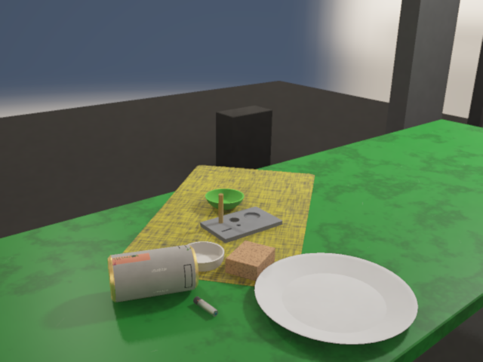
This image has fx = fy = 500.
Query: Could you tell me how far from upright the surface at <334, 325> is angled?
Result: ~90°
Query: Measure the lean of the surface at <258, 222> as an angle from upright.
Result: ~88°
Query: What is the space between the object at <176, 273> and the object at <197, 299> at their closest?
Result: ~1.5 centimetres
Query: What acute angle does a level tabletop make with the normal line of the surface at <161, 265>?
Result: ~47°
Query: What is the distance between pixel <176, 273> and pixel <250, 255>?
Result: ~13.9 centimetres
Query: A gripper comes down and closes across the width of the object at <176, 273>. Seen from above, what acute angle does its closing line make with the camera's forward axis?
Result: ~18°
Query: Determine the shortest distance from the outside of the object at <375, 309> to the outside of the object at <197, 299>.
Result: ~5.6 centimetres
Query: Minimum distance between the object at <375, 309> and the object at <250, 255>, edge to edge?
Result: ~0.6 centimetres
